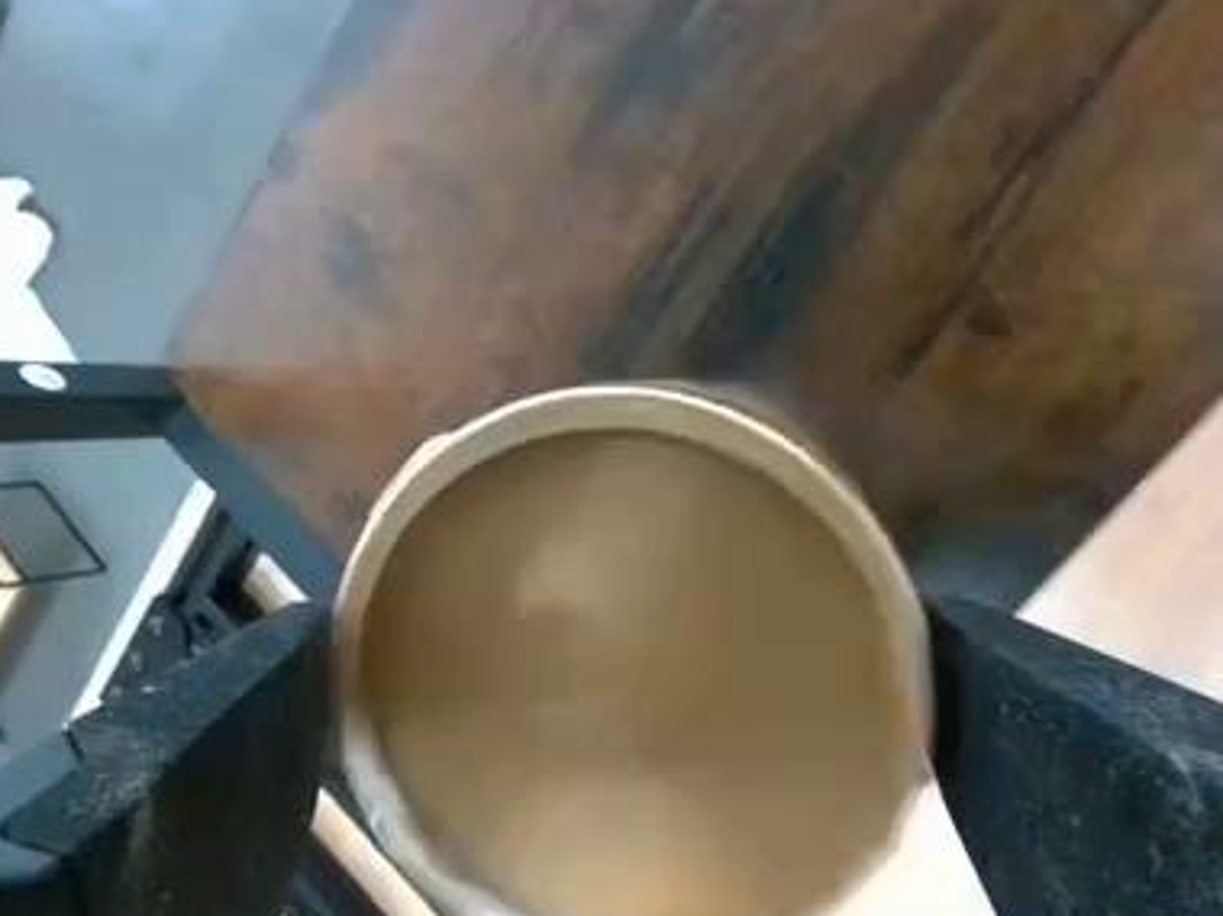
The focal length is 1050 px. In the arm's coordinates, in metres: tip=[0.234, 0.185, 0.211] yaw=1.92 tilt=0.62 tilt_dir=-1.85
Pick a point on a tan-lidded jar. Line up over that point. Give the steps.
Tan-lidded jar: at (624, 682)
Going straight down, the gripper lands at: (628, 642)
Offset right in the picture ≈ 0.001 m
Offset up in the picture ≈ -0.004 m
Picture right, in the arm's axes = (cos(yaw), sin(yaw)) = (cos(1.92), sin(1.92)) = (-0.342, 0.940)
Picture up, in the arm's axes = (-sin(yaw), cos(yaw)) = (-0.940, -0.342)
Move = offset right * picture right + offset up * picture up = 0.001 * (-0.342, 0.940) + (-0.004) * (-0.940, -0.342) = (0.003, 0.002) m
Goal = tip + move = (0.234, 0.185) + (0.003, 0.002) = (0.237, 0.187) m
Distance to move = sqrt(0.003^2 + 0.002^2) = 0.004 m
Lined up before the move (within 0.02 m)? 0.004 < 0.02, so yes
